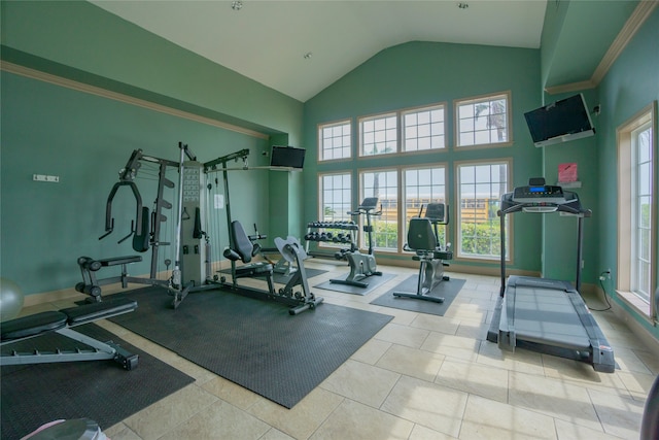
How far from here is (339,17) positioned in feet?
17.8

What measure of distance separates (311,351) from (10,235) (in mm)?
4257

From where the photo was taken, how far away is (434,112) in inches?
247

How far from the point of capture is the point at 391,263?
6.62 meters

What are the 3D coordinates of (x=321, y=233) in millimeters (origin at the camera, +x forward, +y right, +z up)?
(6746, -175, -303)

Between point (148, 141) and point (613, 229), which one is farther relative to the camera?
point (148, 141)

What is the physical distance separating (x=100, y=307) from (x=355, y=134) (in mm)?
6048

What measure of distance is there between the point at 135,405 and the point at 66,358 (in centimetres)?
82

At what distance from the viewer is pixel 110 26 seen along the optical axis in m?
4.19

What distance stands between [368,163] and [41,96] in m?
5.67

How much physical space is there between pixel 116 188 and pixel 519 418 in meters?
4.91

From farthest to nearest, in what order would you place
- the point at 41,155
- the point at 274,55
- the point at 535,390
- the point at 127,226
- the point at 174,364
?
1. the point at 274,55
2. the point at 127,226
3. the point at 41,155
4. the point at 174,364
5. the point at 535,390

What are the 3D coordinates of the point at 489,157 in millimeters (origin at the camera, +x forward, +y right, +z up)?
(5637, 3024, 1186)

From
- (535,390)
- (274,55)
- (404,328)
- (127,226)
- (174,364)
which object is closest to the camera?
(535,390)

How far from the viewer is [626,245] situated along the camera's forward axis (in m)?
3.43

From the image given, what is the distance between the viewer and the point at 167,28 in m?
4.64

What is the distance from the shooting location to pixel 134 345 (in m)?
2.81

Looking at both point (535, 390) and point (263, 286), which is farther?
point (263, 286)

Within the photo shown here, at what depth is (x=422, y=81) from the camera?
6301mm

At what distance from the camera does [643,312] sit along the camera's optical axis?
279cm

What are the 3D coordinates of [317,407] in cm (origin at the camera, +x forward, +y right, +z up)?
(191, -8, -120)

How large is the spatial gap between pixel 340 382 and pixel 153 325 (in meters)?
2.29

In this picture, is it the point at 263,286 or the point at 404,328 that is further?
the point at 263,286
